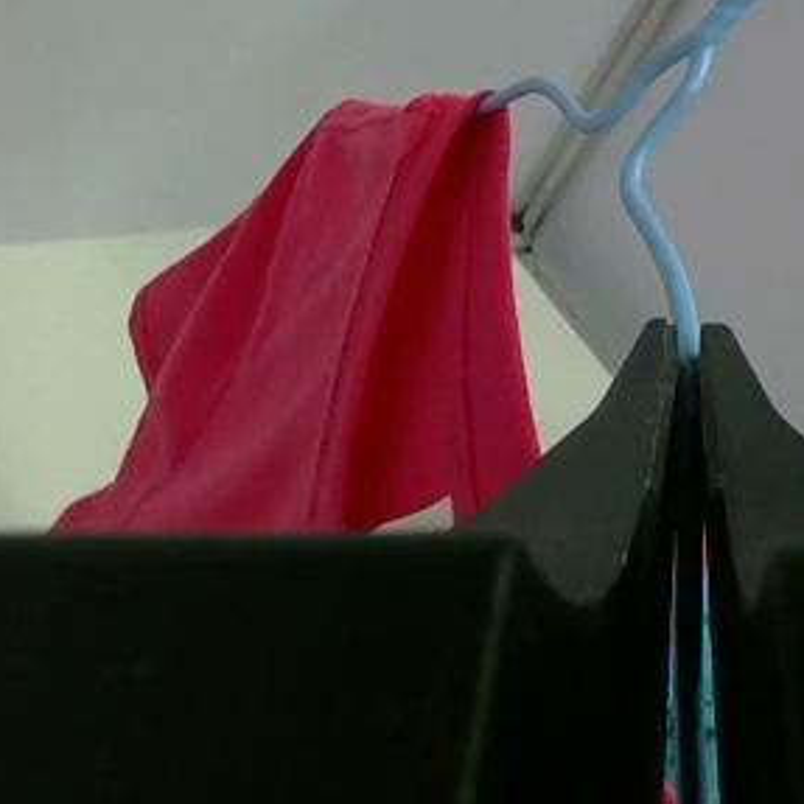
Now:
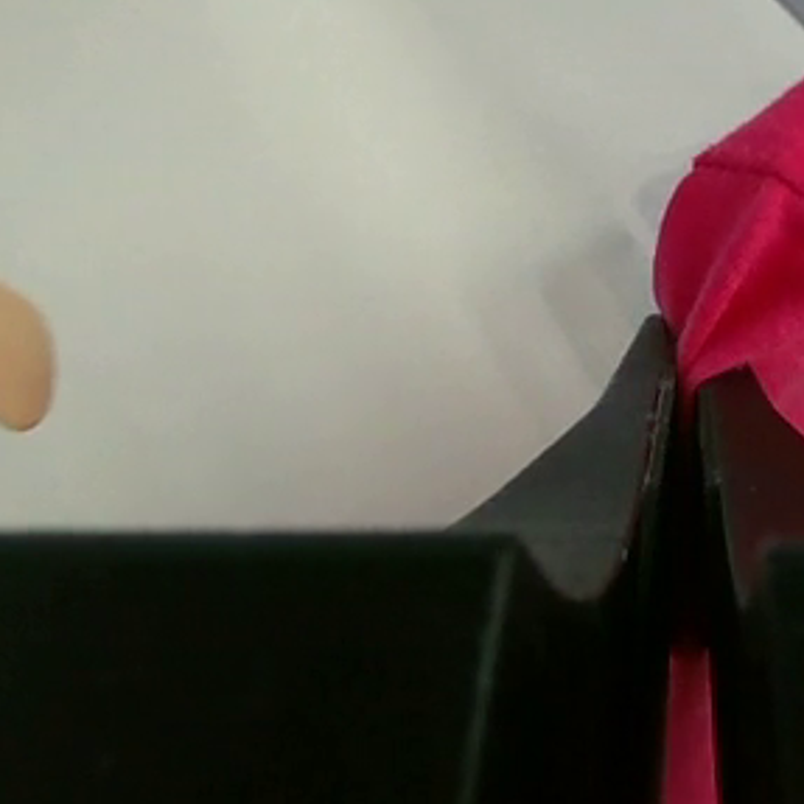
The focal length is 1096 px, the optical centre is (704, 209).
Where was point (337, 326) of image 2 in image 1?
hidden
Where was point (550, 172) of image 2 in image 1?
hidden
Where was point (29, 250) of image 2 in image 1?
out of view
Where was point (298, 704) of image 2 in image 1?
on the gripper
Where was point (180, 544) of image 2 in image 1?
on the gripper
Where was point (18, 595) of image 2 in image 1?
on the gripper
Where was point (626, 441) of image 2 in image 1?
on the gripper
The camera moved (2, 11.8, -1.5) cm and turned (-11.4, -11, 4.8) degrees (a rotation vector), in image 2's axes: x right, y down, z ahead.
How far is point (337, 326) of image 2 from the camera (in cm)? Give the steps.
In image 1: hidden, so can't triangulate
Estimated depth ≈ 62.5 cm
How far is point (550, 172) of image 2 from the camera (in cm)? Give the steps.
In image 1: hidden, so can't triangulate
Estimated depth ≈ 77.2 cm
